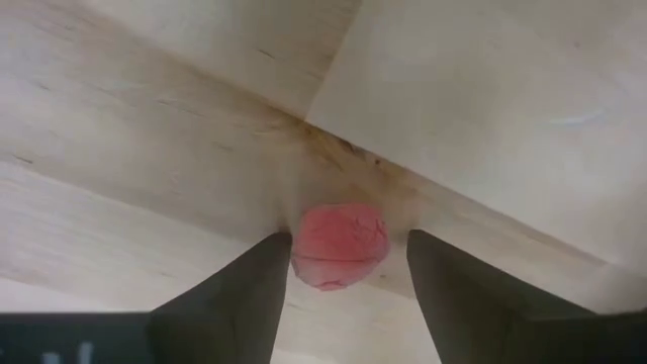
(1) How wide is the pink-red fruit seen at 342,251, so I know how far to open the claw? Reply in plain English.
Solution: In reality, the pink-red fruit seen at 342,251 is 1.1 inches wide.
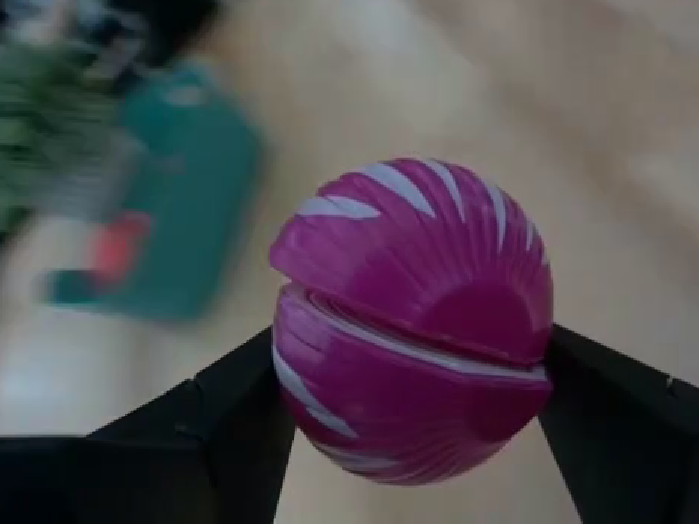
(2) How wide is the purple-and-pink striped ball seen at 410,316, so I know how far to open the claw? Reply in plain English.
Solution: In reality, the purple-and-pink striped ball seen at 410,316 is 1.8 inches wide.
